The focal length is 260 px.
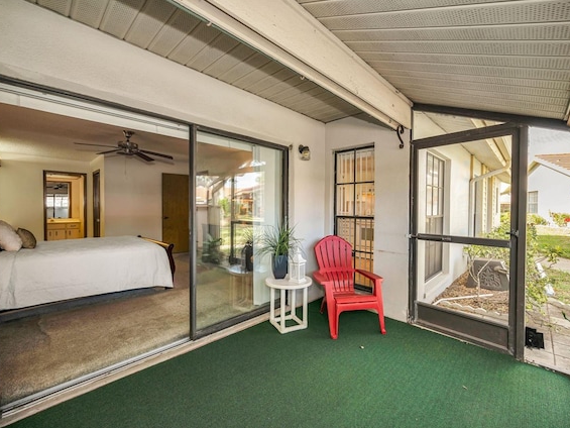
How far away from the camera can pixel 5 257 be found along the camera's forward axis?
2.96 m

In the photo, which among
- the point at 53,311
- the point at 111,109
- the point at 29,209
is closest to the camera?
the point at 111,109

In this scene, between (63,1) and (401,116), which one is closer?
(63,1)

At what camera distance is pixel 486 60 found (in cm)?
167

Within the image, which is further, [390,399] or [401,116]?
[401,116]

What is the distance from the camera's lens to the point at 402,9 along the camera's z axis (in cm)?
137

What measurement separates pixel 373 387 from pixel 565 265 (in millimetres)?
2631

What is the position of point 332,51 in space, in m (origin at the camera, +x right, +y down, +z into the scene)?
(0.33, -1.13, 1.83)

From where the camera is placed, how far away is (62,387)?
6.46ft

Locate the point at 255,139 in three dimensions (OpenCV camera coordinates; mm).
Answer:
(-340, -875, 3115)

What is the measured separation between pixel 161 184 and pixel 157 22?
5728 mm

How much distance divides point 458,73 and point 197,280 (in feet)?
9.51

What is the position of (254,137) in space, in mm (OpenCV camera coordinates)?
(-346, -885, 3069)

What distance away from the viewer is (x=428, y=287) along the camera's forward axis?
10.0 feet

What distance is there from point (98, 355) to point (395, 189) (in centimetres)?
348

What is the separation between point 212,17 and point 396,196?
2.63 m

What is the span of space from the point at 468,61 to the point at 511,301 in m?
2.11

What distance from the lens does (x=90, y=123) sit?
4.14 m

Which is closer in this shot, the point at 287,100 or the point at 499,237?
the point at 499,237

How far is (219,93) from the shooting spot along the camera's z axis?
266 cm

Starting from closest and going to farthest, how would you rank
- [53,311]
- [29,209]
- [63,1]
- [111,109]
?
[63,1] < [111,109] < [53,311] < [29,209]

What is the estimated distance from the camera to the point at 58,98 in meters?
1.92

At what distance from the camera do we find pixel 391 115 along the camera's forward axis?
2.57 m
